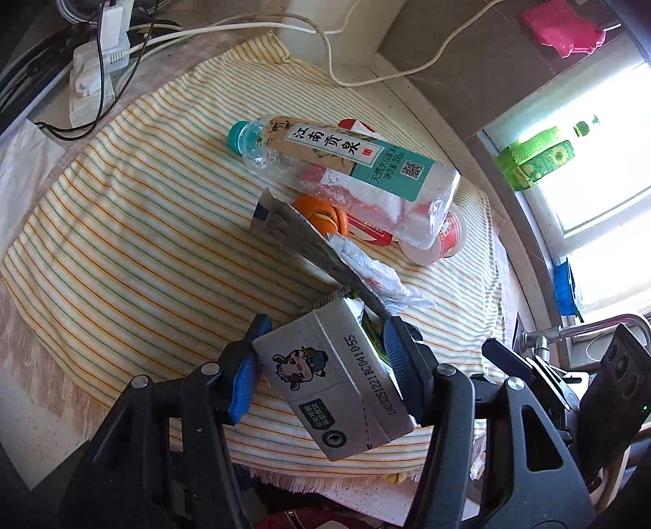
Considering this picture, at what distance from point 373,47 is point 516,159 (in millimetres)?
389

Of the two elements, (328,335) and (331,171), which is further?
(331,171)

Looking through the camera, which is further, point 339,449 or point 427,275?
point 427,275

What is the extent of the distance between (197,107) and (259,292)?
7.84 inches

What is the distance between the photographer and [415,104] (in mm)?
449

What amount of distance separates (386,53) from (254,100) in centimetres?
39.1

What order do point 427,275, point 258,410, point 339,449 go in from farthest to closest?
point 427,275, point 258,410, point 339,449

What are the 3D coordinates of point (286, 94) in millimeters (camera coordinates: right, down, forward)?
(-52, -210, 271)

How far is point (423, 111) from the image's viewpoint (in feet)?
1.47

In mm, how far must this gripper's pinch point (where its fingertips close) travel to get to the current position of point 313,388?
48

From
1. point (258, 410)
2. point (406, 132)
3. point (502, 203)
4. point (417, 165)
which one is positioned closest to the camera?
point (417, 165)

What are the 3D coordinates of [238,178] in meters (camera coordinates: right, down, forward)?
(-0.076, -0.068, 0.201)

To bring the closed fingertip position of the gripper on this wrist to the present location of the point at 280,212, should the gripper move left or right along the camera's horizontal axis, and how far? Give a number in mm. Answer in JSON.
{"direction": "left", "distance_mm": 31}

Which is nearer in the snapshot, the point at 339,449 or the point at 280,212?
the point at 339,449

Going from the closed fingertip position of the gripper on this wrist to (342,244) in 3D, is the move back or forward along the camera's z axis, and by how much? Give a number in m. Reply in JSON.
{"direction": "forward", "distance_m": 0.038}

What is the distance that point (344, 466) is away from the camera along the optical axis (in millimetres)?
157

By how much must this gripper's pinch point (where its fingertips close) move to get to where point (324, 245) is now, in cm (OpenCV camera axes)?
(-0.1, -4.2, 3.4)

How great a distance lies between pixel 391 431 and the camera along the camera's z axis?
0.267 ft

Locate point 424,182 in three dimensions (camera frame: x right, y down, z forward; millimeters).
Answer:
(51, -39, 120)

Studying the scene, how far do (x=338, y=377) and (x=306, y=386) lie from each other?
0.01 metres

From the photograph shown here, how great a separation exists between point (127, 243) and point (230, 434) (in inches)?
6.06

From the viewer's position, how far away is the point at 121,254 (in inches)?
5.28

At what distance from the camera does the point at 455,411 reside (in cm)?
5.4

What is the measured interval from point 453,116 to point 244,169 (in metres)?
0.46

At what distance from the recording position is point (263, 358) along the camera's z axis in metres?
0.09

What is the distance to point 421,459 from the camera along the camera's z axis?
0.584 feet

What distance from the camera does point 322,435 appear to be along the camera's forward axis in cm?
8.5
